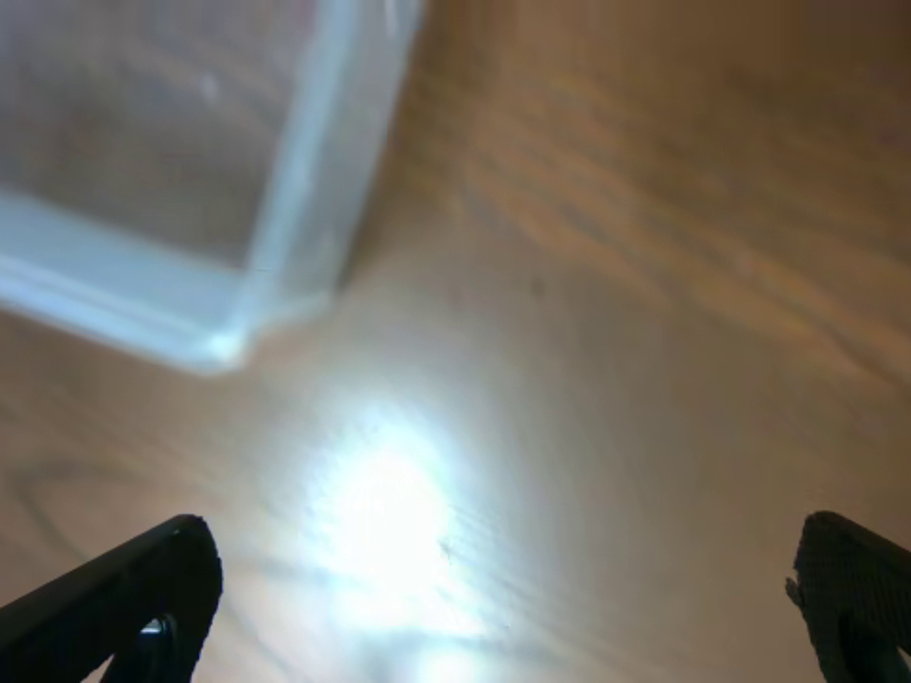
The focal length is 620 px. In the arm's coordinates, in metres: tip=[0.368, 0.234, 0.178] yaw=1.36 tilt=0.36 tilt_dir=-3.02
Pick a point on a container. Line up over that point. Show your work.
Container: at (141, 139)
Where the gripper would land: (547, 378)
Gap right in the picture ≈ -0.197 m
Gap up in the picture ≈ 0.111 m
Picture right, in the arm's axes = (cos(yaw), sin(yaw)) = (cos(1.36), sin(1.36)) = (0.209, 0.978)
Picture up, in the arm's axes = (-sin(yaw), cos(yaw)) = (-0.978, 0.209)
Move = gap right · picture right + gap up · picture up = -0.197 · (0.209, 0.978) + 0.111 · (-0.978, 0.209) = (-0.150, -0.169) m
New position = tip + move = (0.368, 0.234) + (-0.150, -0.169) = (0.218, 0.065) m
Length of the move = √((-0.150)² + (-0.169)²) = 0.226 m
Already lined up (within 0.02 m)? 0.226 ≥ 0.02, so no
